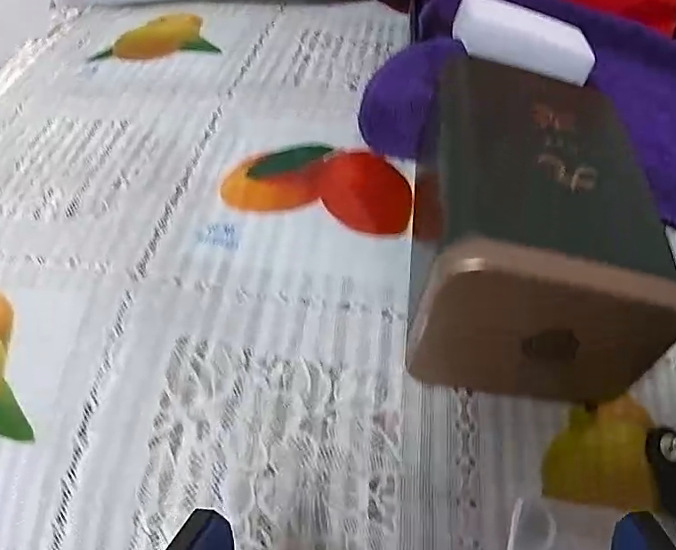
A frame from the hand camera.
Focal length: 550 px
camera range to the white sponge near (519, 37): 281mm
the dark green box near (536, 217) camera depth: 147mm
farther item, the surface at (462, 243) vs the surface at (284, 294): the surface at (284, 294)
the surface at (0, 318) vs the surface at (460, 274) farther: the surface at (0, 318)
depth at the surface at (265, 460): 157mm
